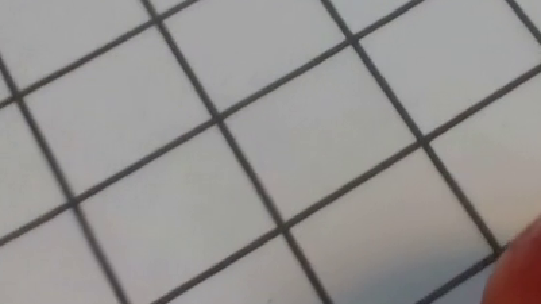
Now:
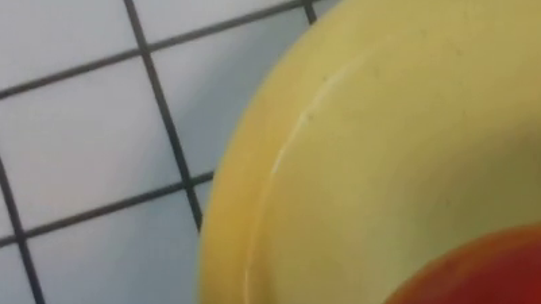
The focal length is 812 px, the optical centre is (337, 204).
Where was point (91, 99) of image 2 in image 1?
out of view
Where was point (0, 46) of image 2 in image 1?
out of view
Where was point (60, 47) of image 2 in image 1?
out of view
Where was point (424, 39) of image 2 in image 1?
out of view
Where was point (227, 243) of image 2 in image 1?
out of view
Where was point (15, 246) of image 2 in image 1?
out of view
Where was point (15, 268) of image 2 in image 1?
out of view
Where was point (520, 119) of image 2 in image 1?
out of view
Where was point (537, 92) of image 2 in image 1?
out of view
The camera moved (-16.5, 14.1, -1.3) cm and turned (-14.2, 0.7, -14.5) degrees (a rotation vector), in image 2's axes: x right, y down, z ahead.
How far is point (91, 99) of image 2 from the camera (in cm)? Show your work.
Match in image 1: out of view, so can't triangulate
Depth ≈ 22.7 cm
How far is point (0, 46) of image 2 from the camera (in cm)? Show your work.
Match in image 1: out of view, so can't triangulate
Depth ≈ 22.8 cm
